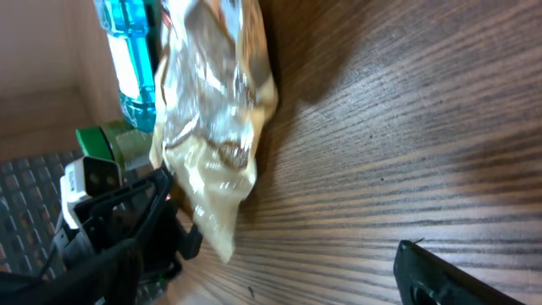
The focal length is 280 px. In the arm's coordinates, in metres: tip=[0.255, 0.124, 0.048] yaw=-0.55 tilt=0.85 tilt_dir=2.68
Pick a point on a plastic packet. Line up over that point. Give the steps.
Plastic packet: at (217, 97)
Going straight down, the gripper lands at: (365, 184)
Gap right in the image ~ -0.090 m
Gap up in the image ~ 0.026 m
Image right, in the arm's axes = (cos(yaw), sin(yaw)) = (cos(-0.55), sin(-0.55)) = (0.853, -0.523)
Image up, in the arm's axes = (-sin(yaw), cos(yaw)) = (0.523, 0.853)
Move = gap right * image right + gap up * image up = -0.090 * (0.853, -0.523) + 0.026 * (0.523, 0.853) = (-0.063, 0.069) m
Target = tip + move = (0.255, 0.124) + (-0.063, 0.069) = (0.192, 0.193) m
Distance to move = sqrt((-0.063)**2 + 0.069**2) = 0.093 m
Lined up to begin with (within 0.02 m)? 0.093 >= 0.02, so no
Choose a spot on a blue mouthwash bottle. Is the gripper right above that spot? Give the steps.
Blue mouthwash bottle: at (127, 16)
Going straight down, the gripper lands at: (365, 184)
Gap right in the image ~ -0.228 m
Gap up in the image ~ 0.066 m
Image right, in the arm's axes = (cos(yaw), sin(yaw)) = (cos(-0.55), sin(-0.55)) = (0.853, -0.523)
Image up, in the arm's axes = (-sin(yaw), cos(yaw)) = (0.523, 0.853)
Move = gap right * image right + gap up * image up = -0.228 * (0.853, -0.523) + 0.066 * (0.523, 0.853) = (-0.160, 0.176) m
Target = tip + move = (0.255, 0.124) + (-0.160, 0.176) = (0.095, 0.300) m
Distance to move = sqrt((-0.160)**2 + 0.176**2) = 0.238 m
Lined up (within 0.02 m)? 0.238 >= 0.02, so no
